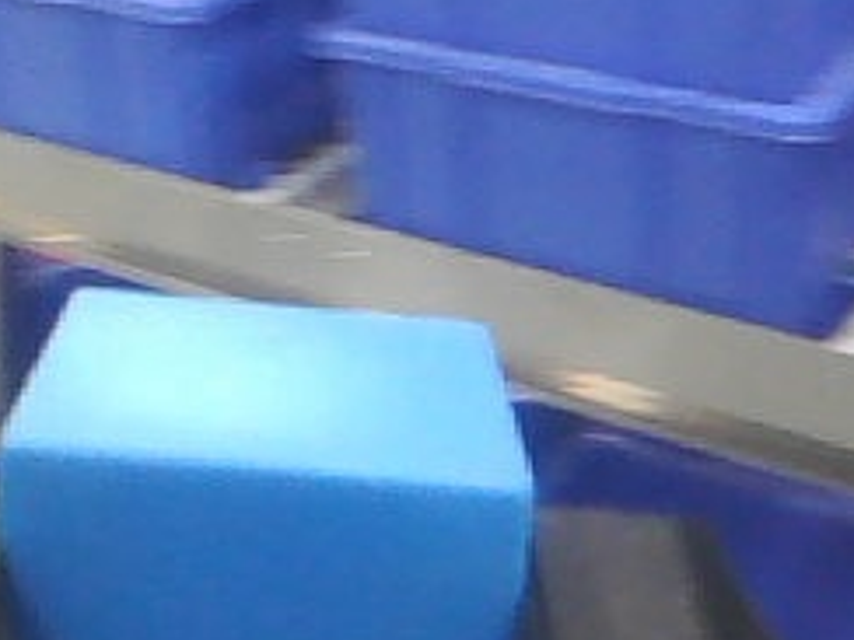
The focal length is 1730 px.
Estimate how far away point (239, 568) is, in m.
0.105
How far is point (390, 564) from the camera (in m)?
0.104
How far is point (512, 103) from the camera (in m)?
1.055
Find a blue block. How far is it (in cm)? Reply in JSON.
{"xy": [264, 512], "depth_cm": 10.3}
